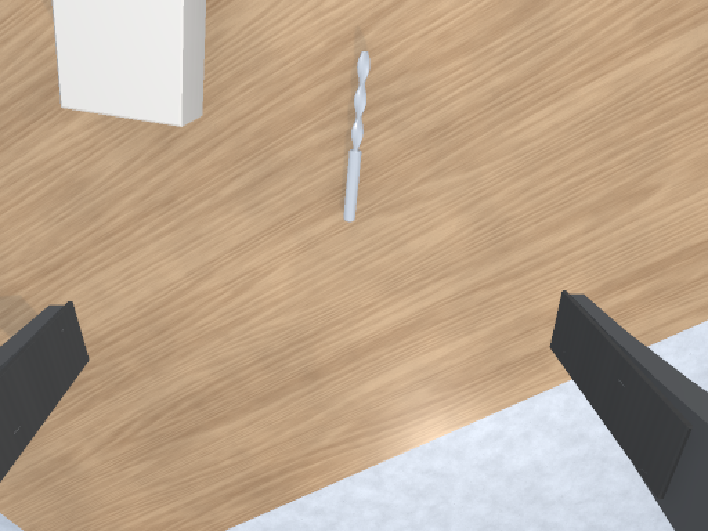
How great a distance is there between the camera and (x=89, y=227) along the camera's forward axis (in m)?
0.253

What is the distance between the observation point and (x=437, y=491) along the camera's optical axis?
1.686 metres

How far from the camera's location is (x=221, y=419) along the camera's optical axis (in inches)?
12.25

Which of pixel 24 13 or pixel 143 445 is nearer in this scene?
pixel 24 13

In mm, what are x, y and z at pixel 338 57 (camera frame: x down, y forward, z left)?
(-97, 223, 7)

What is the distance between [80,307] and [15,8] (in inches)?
5.91

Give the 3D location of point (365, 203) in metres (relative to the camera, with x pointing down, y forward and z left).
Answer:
(-0.032, 0.253, -0.006)

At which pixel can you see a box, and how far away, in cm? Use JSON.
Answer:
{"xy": [132, 58], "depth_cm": 18.8}

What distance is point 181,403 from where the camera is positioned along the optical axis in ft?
0.998

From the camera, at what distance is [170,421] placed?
31.0 centimetres

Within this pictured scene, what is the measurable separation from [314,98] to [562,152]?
0.128 meters

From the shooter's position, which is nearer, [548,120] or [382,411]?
[548,120]

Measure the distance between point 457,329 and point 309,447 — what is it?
0.425 ft

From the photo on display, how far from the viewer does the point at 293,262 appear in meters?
0.266

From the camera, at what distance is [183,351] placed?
0.945 feet

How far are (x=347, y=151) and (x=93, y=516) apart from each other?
1.040ft

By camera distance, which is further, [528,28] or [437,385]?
[437,385]

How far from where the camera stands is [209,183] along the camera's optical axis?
0.246 meters
